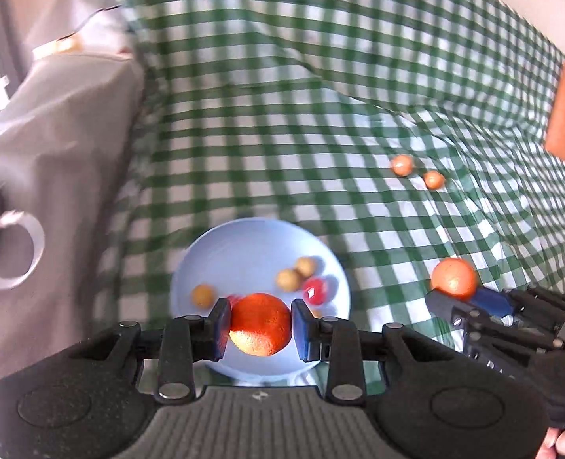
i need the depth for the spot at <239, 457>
0.040 m.
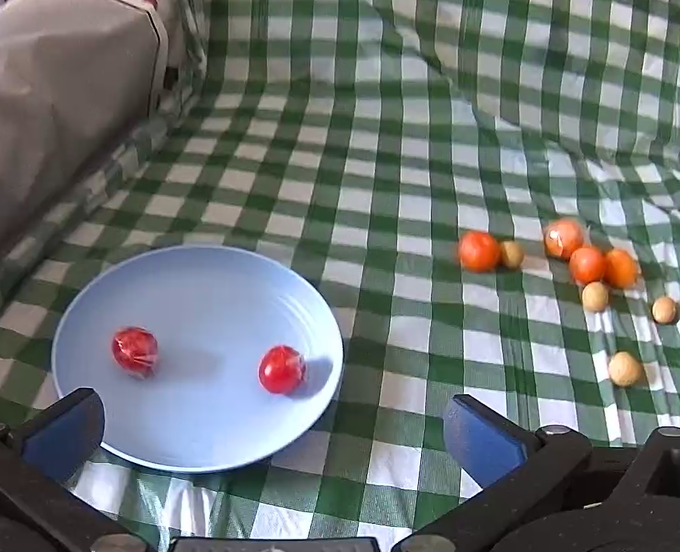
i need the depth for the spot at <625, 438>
0.341 m.
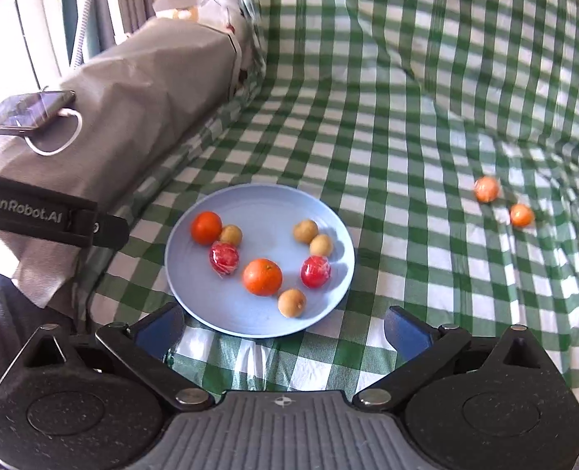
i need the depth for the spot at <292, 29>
0.550 m.
